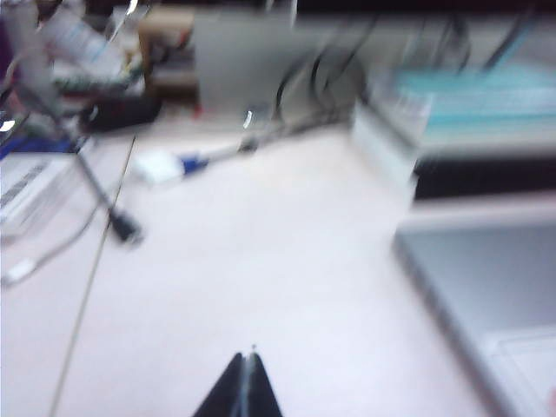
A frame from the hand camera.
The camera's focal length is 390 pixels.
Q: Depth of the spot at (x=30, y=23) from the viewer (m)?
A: 0.511
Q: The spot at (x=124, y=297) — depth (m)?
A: 0.313
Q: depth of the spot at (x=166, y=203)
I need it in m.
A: 0.428
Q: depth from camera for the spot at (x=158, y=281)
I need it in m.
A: 0.328
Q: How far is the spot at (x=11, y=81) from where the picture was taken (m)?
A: 0.527
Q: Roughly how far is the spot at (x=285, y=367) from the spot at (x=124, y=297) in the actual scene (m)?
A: 0.141
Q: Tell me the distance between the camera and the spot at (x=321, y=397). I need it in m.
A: 0.246
